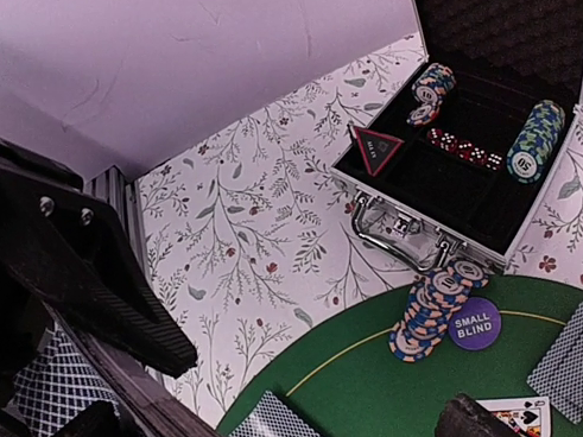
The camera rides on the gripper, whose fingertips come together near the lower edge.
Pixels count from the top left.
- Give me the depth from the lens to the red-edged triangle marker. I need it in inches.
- 16.5 inches
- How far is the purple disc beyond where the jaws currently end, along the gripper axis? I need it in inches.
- 6.8 inches
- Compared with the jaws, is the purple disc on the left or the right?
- Right
